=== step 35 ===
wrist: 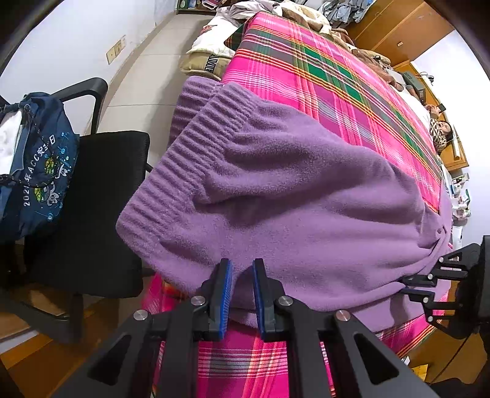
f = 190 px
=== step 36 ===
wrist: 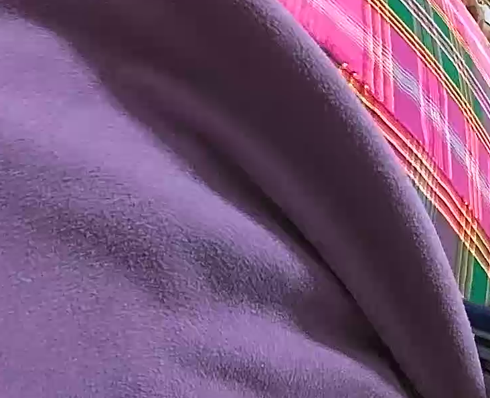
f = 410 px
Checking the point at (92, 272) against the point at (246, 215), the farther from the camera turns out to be the point at (246, 215).
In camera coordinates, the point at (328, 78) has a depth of 13.7 centimeters.
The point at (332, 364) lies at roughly 14.5 centimeters from the camera.
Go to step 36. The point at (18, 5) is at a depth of 11.4 centimeters.
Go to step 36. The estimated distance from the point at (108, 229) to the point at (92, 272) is 1.3 centimeters.
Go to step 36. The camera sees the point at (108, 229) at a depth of 11.0 centimeters.
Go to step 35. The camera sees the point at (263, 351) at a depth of 12.3 centimeters.
